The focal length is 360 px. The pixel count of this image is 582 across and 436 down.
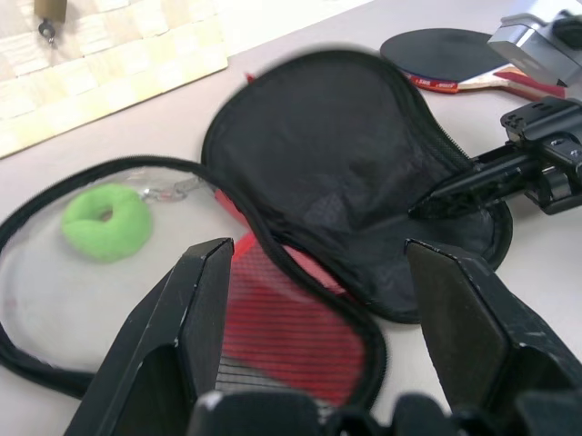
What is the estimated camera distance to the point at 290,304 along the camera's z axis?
21.4cm

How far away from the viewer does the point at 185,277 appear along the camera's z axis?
0.074 metres

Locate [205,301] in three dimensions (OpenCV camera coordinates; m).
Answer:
(-0.018, 0.017, 0.074)

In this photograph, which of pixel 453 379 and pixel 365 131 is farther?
pixel 365 131

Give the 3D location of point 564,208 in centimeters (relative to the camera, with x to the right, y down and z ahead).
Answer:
(16.4, -0.7, 21.1)

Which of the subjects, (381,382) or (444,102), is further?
(444,102)

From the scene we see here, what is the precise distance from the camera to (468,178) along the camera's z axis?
0.232 m

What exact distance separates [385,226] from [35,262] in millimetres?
258

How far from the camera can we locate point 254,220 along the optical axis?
24.7 centimetres

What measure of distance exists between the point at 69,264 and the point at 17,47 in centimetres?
23.6

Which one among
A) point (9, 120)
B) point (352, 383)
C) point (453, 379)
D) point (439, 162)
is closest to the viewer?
point (453, 379)

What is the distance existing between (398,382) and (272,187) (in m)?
0.158

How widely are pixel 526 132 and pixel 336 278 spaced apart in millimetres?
145

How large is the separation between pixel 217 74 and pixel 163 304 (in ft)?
1.528

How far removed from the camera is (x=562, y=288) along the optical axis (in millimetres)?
211

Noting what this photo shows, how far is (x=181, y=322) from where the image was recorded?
63 millimetres

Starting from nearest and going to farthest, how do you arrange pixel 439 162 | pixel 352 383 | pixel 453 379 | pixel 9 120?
pixel 453 379, pixel 352 383, pixel 439 162, pixel 9 120

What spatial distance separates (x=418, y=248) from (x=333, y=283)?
0.403ft

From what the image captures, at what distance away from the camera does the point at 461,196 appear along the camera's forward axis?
234 millimetres

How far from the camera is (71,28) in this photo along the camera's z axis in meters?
0.357

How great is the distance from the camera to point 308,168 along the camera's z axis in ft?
0.928

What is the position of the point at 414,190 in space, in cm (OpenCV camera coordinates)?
(9.2, -2.2, 26.5)

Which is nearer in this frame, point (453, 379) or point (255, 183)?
point (453, 379)
